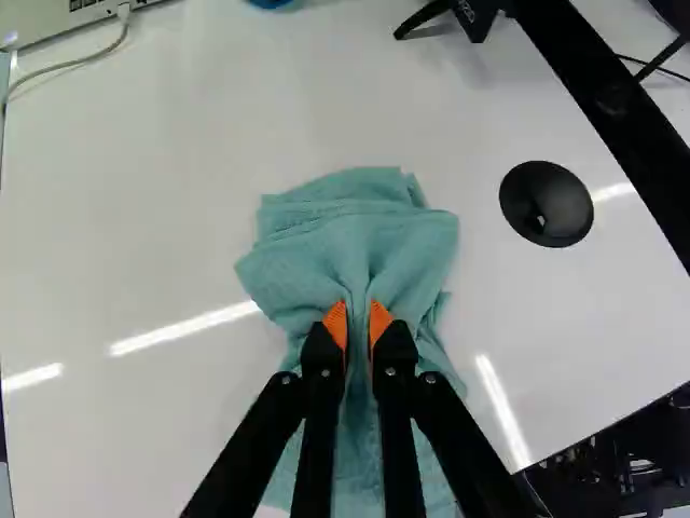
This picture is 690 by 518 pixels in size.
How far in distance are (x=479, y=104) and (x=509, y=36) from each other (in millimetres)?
117

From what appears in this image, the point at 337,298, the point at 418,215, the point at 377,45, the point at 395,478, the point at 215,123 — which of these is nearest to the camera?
the point at 395,478

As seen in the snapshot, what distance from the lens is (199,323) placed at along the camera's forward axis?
8.17 inches

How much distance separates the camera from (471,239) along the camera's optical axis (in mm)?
230

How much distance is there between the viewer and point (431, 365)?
0.183 metres

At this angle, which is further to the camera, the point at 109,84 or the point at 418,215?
the point at 109,84

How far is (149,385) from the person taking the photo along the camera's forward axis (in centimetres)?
19.5

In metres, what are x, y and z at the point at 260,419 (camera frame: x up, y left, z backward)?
(-0.061, 0.039, -0.105)

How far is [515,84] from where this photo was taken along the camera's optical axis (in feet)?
0.909

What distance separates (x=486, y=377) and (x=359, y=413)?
0.358 ft

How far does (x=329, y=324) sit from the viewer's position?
0.500 ft

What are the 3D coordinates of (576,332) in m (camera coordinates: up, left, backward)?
(-0.052, -0.183, -0.211)

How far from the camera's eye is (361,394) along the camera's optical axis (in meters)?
0.159

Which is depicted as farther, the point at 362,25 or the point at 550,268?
the point at 362,25

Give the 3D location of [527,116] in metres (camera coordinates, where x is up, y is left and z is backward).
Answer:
(0.161, -0.181, -0.266)

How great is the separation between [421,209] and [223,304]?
0.181 m

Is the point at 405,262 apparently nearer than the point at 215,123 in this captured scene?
Yes

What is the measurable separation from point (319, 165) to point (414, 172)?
0.091 meters

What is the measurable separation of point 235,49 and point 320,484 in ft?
1.293

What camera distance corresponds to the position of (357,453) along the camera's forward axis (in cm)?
15.9

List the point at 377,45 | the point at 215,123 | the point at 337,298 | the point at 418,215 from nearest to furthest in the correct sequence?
the point at 337,298
the point at 418,215
the point at 215,123
the point at 377,45

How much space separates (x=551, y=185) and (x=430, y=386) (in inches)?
9.40

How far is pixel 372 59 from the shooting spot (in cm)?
28.2
